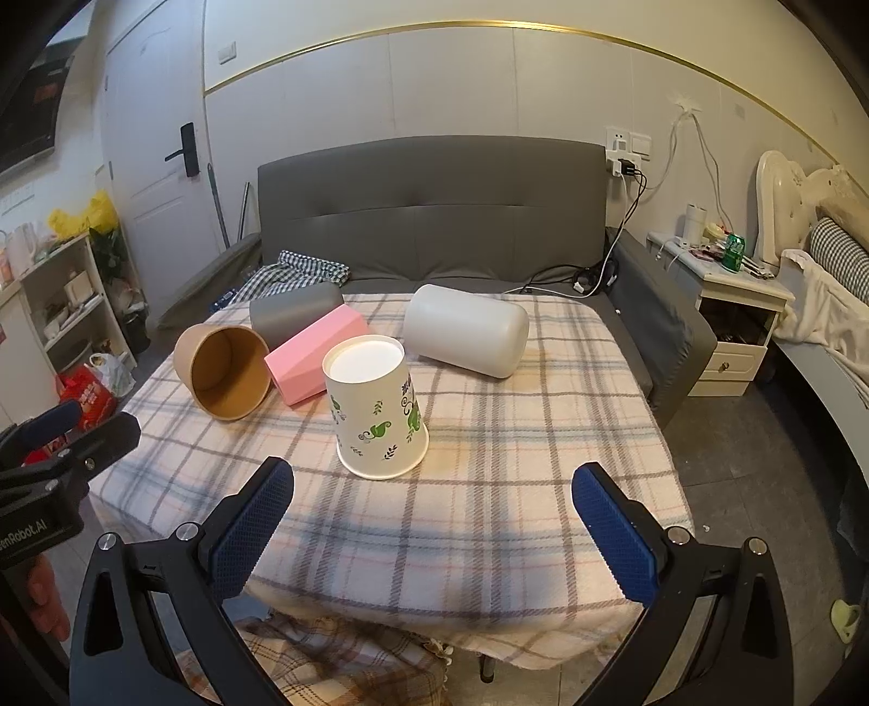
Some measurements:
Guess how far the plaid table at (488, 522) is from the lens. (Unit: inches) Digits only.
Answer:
7.7
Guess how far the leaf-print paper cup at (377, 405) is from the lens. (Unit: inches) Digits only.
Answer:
7.7
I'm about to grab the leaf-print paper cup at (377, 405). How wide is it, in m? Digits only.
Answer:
0.055
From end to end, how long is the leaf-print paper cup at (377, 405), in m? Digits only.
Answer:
0.101
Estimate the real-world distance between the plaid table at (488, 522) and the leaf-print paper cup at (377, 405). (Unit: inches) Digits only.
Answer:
4.0
